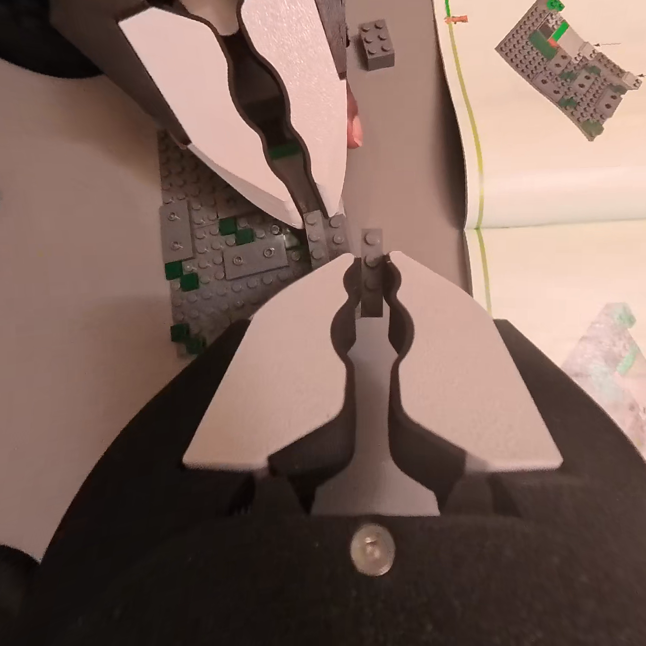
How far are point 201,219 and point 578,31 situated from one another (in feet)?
0.787

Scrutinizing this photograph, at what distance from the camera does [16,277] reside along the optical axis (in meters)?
0.222

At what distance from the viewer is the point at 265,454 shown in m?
0.069

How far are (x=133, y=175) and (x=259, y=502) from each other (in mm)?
213

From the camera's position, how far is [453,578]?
0.049 meters

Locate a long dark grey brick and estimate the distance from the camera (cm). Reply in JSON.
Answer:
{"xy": [371, 271], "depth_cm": 13.4}

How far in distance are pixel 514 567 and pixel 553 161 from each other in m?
0.180

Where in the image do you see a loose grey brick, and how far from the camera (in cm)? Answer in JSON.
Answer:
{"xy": [378, 45], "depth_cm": 19.7}

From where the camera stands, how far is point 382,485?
0.599 feet

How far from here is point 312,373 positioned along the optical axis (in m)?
0.083

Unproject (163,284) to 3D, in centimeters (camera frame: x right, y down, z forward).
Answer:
(-8.0, -2.2, 21.0)

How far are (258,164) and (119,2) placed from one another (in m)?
0.063

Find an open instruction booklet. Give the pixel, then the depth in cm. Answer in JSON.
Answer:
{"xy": [606, 173], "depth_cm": 16.0}

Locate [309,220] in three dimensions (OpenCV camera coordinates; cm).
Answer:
(-0.5, -4.6, 16.4)

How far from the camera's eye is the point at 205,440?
73mm

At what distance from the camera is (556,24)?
0.188 meters

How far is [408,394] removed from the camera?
0.076 m
